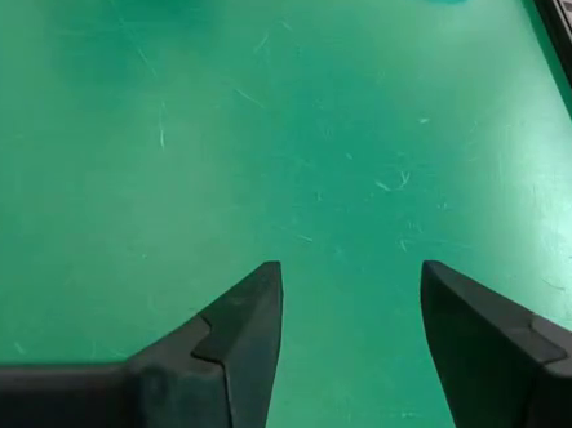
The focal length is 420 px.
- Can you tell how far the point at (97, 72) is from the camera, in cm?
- about 22.1 cm
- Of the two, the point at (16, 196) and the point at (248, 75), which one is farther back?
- the point at (248, 75)
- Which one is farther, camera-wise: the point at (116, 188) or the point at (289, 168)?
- the point at (289, 168)
